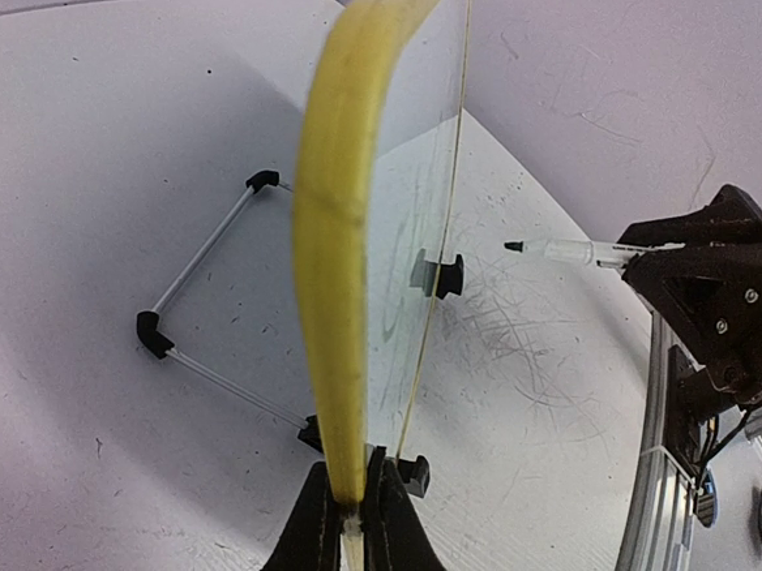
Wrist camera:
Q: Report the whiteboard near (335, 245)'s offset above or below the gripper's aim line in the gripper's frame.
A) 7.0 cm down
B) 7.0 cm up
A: B)
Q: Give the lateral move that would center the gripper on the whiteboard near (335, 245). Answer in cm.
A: 0.2 cm left
